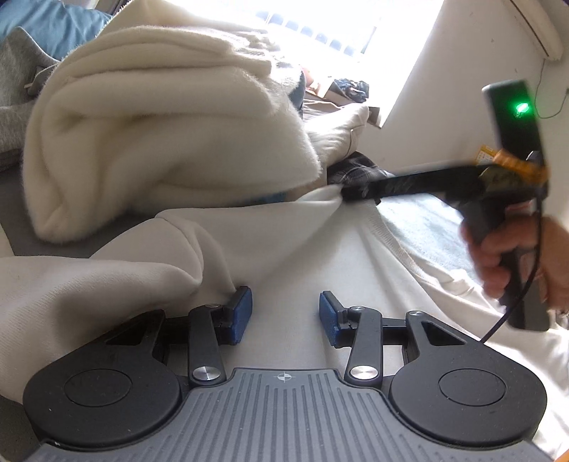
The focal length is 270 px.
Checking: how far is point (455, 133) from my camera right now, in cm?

Around 133.6 cm.

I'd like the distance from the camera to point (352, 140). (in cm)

Point (352, 140) sits about 29.4 cm away.

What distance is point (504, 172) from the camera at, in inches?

Maybe 4.1 in.

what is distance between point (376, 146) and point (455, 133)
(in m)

Best guess: 0.559 m.

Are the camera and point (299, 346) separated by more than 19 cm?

nope

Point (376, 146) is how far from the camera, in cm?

141.0 cm, roughly.

